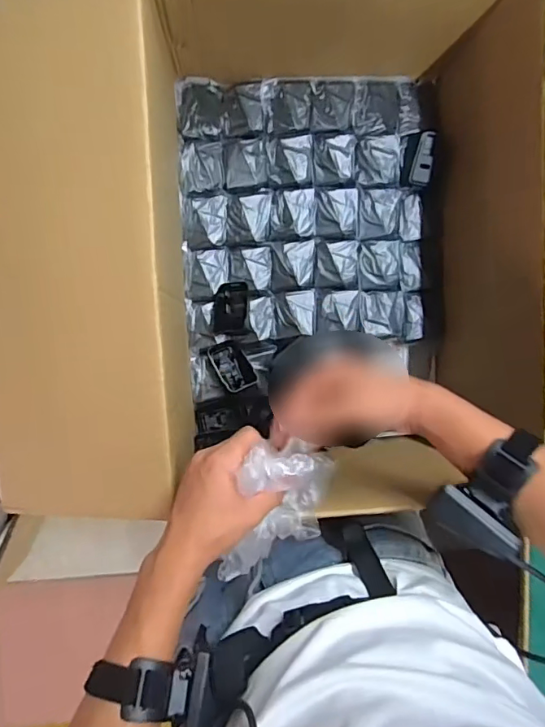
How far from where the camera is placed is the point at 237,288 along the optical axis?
0.669 metres

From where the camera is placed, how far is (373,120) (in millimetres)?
660

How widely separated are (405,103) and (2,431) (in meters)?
0.635

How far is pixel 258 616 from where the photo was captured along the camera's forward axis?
1.448 ft

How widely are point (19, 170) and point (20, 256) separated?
0.082m

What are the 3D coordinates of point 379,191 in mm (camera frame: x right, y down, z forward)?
(145, -233, 674)

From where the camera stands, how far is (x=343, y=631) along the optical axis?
1.162 feet

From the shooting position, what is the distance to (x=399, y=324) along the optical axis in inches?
27.59

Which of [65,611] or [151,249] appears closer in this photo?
[151,249]

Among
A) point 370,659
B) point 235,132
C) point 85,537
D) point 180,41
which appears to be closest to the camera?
point 370,659

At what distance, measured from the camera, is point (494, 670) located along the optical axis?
0.345m

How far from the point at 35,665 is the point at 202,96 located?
4.451 feet

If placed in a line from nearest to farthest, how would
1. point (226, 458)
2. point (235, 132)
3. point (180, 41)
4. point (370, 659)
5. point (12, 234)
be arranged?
point (370, 659)
point (226, 458)
point (12, 234)
point (180, 41)
point (235, 132)

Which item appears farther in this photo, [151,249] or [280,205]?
[280,205]

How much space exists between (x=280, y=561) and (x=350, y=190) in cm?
47.7

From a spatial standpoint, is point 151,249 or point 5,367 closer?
point 151,249

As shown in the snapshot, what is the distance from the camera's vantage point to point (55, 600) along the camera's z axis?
49.65 inches

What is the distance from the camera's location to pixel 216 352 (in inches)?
26.73

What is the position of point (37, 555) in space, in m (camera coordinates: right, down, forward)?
(-0.597, 0.489, 1.264)

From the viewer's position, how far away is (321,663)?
0.331 meters

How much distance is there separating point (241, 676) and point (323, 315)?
451mm

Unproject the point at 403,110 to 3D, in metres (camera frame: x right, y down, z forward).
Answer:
(0.174, -0.338, 0.664)

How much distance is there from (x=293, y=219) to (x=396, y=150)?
16.6cm
